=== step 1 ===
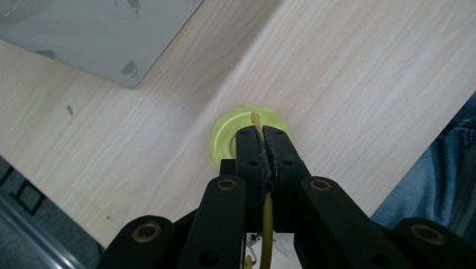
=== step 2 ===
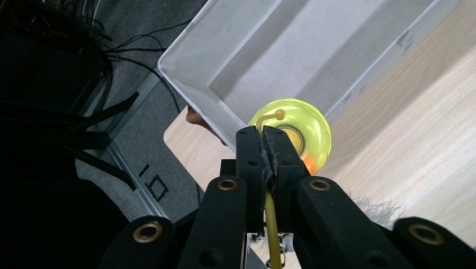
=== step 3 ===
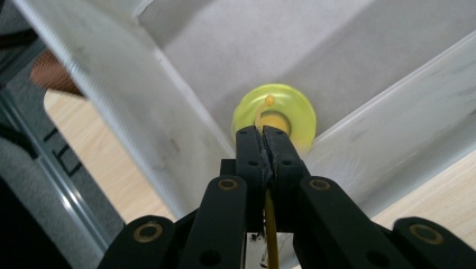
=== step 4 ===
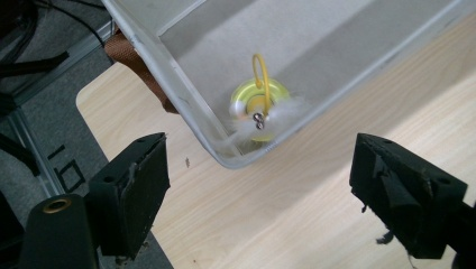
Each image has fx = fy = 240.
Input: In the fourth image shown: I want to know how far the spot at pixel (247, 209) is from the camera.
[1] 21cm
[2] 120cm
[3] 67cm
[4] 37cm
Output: [4] 37cm
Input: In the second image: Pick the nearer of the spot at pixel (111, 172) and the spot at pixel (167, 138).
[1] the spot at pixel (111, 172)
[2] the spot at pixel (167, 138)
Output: [2] the spot at pixel (167, 138)
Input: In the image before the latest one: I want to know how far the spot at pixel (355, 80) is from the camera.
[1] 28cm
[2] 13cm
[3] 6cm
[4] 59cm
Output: [1] 28cm
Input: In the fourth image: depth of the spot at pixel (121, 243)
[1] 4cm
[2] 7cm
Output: [2] 7cm
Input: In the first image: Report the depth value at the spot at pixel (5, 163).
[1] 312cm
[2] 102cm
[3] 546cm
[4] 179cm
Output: [2] 102cm
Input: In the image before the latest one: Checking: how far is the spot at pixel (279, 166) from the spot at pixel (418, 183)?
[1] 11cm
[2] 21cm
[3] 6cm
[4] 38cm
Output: [3] 6cm
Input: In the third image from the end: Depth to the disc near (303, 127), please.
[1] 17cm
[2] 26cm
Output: [1] 17cm
